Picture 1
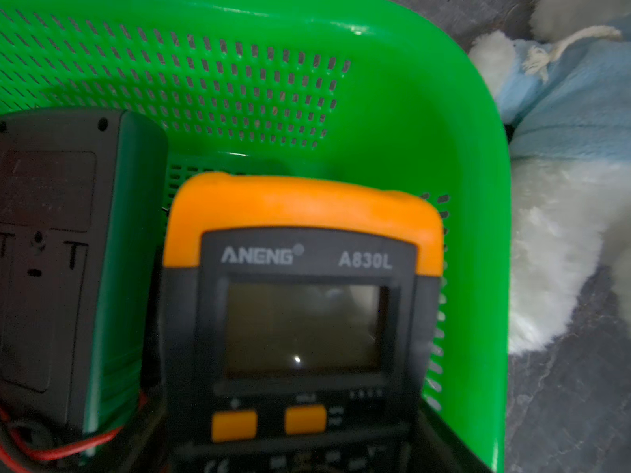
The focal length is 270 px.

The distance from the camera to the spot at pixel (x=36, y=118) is 10.4 centimetres.
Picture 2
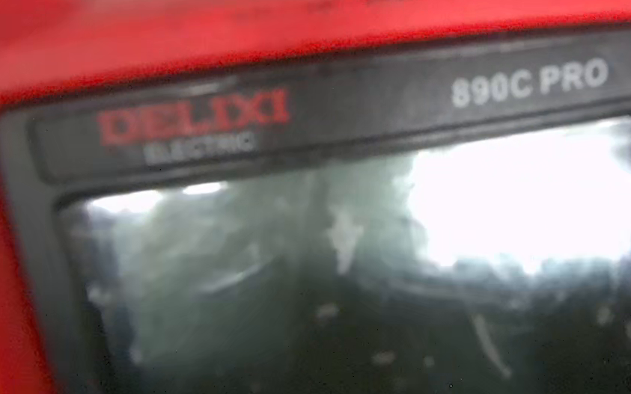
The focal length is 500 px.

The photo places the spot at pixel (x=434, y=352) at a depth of 5.2 centimetres.
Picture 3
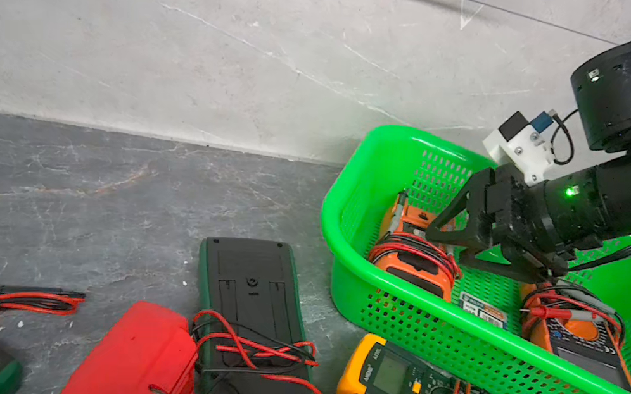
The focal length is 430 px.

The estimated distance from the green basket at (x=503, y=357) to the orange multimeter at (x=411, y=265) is 10.6 centimetres.
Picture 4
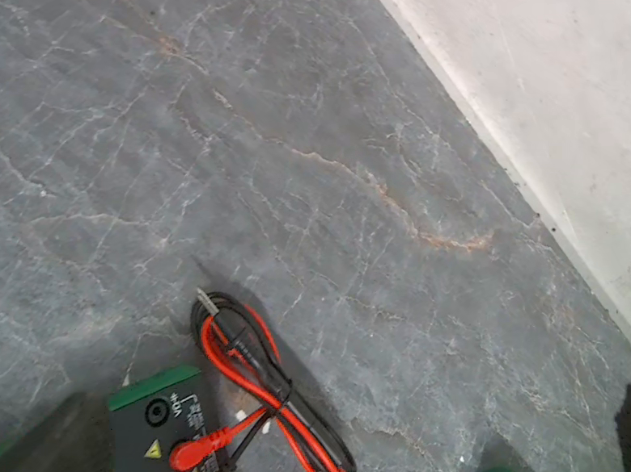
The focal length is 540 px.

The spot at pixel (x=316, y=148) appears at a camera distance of 35.0 centimetres.
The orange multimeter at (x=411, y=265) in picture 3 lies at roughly 38.9 centimetres from the camera.
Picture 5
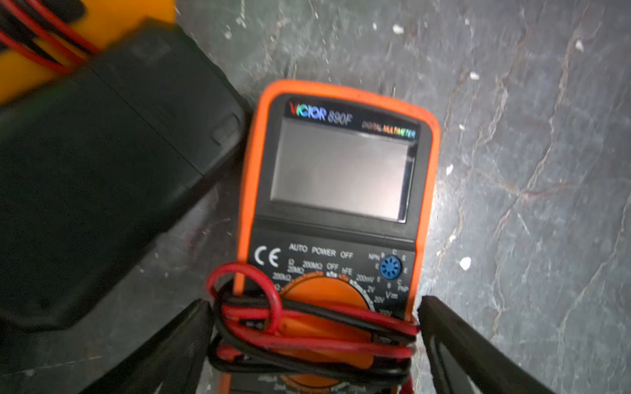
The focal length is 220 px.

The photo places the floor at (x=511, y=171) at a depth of 14.2 centimetres.
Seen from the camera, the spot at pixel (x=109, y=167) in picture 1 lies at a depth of 9.9 centimetres.
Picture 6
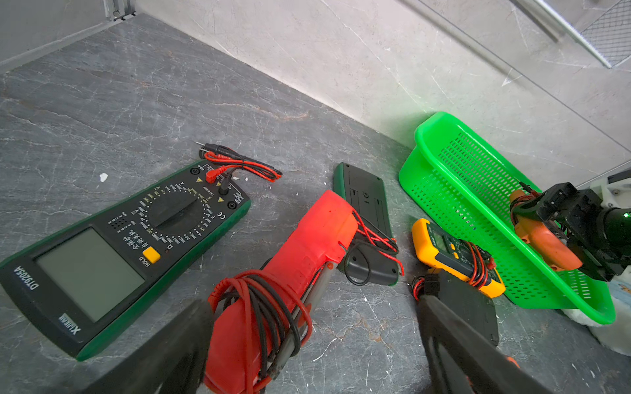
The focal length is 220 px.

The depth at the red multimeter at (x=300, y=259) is 18.0 centimetres.
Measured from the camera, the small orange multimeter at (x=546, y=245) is 34.6 centimetres away.
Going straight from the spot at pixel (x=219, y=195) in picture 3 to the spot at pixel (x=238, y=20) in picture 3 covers 19.0 centimetres.
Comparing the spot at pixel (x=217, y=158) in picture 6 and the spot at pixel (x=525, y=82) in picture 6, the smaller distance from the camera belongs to the spot at pixel (x=217, y=158) in picture 6.
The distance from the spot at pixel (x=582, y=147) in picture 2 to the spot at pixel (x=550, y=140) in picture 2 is 0.3 centimetres.
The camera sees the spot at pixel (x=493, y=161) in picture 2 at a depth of 4.6 centimetres.
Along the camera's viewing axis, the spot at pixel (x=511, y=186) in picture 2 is 4.7 centimetres out.
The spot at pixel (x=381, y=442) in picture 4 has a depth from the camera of 33.2 centimetres.
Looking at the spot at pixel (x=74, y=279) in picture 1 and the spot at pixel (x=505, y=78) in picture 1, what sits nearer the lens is the spot at pixel (x=74, y=279) in picture 1.
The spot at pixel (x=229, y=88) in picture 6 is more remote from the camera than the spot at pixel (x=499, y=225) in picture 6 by 6.4 centimetres.
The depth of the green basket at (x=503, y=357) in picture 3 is 32.6 centimetres.
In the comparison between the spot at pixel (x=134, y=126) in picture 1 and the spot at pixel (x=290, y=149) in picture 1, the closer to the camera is the spot at pixel (x=134, y=126) in picture 1.
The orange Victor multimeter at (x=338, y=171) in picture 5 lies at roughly 8.8 centimetres from the camera.
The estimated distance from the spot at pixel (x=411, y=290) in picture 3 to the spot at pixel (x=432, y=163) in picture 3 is 24.2 centimetres.
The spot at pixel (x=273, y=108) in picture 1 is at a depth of 15.3 centimetres.
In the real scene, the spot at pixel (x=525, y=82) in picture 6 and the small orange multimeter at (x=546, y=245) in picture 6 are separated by 31.9 centimetres, point to point.
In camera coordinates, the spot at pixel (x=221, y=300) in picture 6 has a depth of 16.0 centimetres.
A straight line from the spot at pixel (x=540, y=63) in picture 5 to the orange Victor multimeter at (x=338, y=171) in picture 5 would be 16.6 centimetres long.
